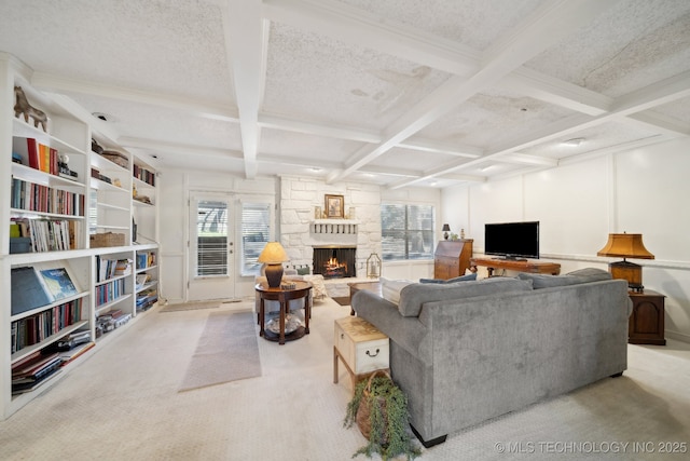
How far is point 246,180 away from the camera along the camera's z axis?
511cm

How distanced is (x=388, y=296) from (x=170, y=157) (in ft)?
13.2

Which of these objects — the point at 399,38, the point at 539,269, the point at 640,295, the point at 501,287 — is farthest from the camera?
the point at 539,269

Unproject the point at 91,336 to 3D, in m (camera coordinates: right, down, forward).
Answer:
(-2.61, 1.09, 2.68)

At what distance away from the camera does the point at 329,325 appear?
3.49 meters

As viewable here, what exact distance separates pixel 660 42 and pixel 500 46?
3.46 ft

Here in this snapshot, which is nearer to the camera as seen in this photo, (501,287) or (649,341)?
(501,287)

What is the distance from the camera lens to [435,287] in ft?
5.32

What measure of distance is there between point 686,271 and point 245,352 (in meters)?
5.06

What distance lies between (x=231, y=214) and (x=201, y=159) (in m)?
1.20

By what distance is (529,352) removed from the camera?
177cm

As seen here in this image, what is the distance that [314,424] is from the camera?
66.5 inches

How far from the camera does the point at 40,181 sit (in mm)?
2404

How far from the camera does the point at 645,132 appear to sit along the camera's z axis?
3.08 m

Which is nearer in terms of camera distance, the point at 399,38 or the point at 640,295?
the point at 399,38

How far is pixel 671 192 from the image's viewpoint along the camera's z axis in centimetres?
312

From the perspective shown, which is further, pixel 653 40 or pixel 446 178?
pixel 446 178

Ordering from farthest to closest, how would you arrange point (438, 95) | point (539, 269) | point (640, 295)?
point (539, 269)
point (640, 295)
point (438, 95)

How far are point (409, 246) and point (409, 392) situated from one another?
17.1 feet

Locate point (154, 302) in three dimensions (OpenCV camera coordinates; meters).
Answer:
(-3.17, 1.20, 4.35)

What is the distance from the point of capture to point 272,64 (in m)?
1.88

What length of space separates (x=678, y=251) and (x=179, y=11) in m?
5.30

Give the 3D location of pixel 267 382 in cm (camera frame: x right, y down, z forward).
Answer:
(-64, 126, 217)
